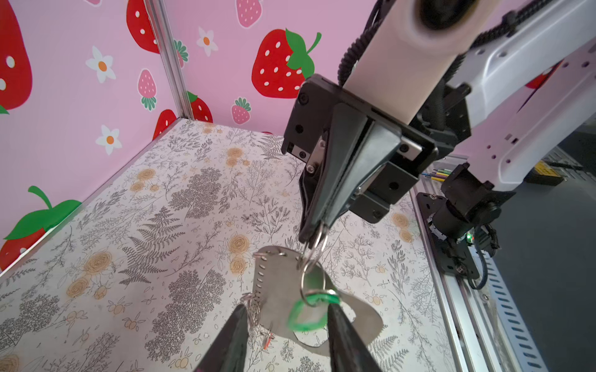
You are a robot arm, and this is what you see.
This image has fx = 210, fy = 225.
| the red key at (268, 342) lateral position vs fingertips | Left by 0.03 m |
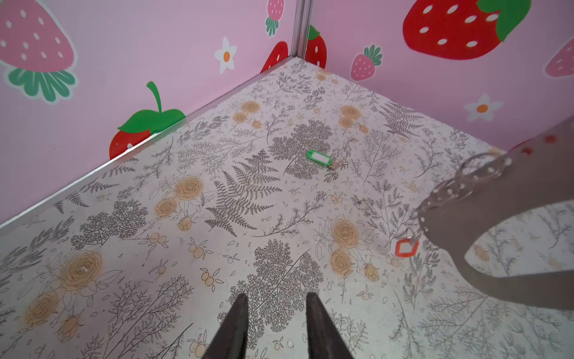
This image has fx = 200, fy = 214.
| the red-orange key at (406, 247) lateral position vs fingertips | Right by 0.18 m |
